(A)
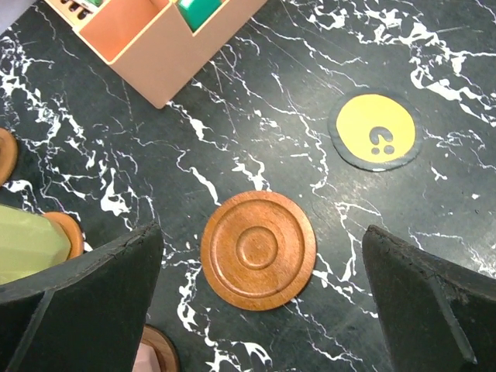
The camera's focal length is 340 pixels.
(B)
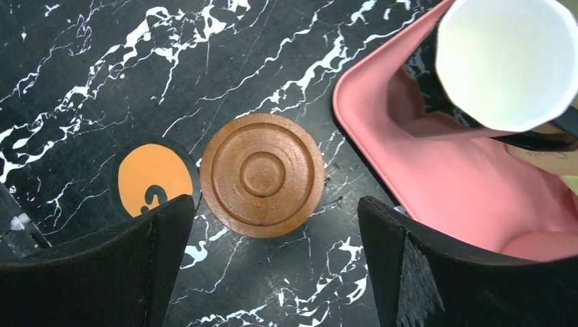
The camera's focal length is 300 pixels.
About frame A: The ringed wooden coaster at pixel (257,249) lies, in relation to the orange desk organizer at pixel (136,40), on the right side of it in the image.
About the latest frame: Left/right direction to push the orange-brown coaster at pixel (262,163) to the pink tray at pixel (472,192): right.
